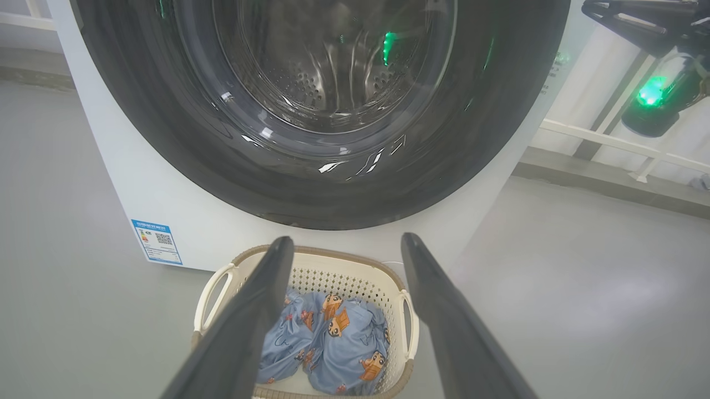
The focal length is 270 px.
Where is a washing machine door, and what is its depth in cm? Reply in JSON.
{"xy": [167, 138], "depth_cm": 33.5}
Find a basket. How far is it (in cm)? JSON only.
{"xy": [355, 276], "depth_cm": 51.1}
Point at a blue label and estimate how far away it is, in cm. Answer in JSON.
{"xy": [156, 242], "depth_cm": 49.9}
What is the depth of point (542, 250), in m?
0.866
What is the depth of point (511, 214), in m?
1.001
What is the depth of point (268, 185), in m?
0.375
